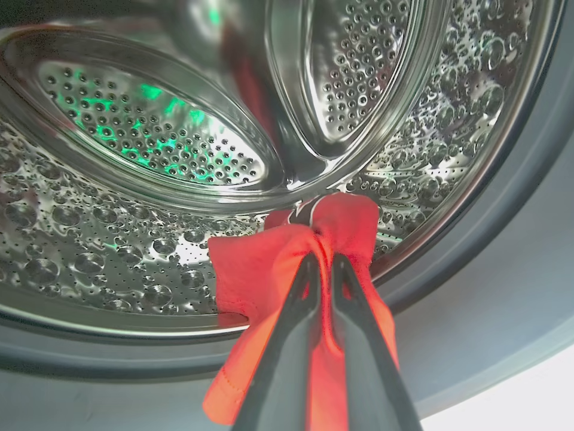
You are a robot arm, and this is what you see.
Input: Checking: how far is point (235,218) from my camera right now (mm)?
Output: 440 mm
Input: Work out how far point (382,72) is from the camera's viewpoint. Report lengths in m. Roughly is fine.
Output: 0.36 m
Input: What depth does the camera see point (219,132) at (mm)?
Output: 418 mm
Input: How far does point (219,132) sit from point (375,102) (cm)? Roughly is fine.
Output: 22 cm
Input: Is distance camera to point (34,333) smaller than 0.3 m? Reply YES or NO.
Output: YES
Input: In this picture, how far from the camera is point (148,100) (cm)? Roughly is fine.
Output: 39 cm
